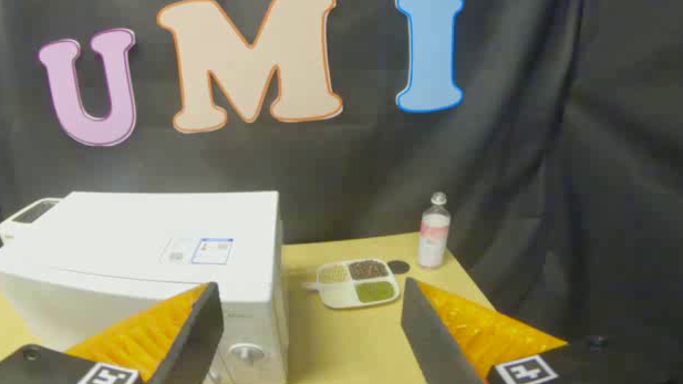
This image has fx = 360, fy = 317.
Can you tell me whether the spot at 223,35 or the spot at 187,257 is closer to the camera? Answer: spot at 187,257
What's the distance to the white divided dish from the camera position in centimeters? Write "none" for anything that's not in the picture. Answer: 73.1
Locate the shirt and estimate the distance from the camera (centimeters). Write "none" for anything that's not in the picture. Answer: none
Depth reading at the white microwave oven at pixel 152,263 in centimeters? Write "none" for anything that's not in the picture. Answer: 40.7
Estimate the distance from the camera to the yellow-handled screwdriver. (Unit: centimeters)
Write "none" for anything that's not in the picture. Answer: none
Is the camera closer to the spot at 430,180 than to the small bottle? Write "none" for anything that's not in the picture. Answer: no
